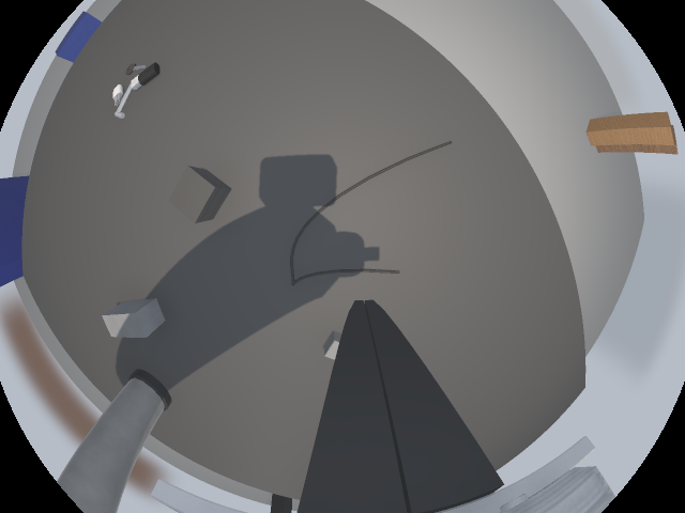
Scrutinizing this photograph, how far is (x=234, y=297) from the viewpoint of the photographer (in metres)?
0.226

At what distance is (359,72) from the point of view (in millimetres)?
178

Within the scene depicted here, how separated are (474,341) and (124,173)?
0.522 metres

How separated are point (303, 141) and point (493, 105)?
1.509m

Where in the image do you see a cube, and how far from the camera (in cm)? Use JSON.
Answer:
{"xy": [199, 195], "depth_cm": 16.3}

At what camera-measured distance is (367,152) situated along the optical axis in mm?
201

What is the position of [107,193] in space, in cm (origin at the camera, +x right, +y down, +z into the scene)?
(-31.5, -8.4, 17.8)

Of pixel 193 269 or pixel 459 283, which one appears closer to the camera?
pixel 193 269

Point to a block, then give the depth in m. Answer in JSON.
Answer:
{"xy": [134, 319], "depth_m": 0.176}

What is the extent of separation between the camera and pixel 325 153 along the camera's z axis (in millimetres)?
199

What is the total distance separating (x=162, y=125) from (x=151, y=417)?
41.3 centimetres

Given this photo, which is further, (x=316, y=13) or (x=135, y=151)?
(x=135, y=151)

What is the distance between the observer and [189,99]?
0.549ft

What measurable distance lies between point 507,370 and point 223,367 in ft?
1.543

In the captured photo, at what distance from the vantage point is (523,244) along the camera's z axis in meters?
0.240

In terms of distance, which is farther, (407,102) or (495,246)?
(495,246)

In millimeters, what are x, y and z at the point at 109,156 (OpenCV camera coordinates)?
(-311, -134, 165)

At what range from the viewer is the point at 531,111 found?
3.217 feet

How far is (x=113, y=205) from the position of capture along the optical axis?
183 millimetres
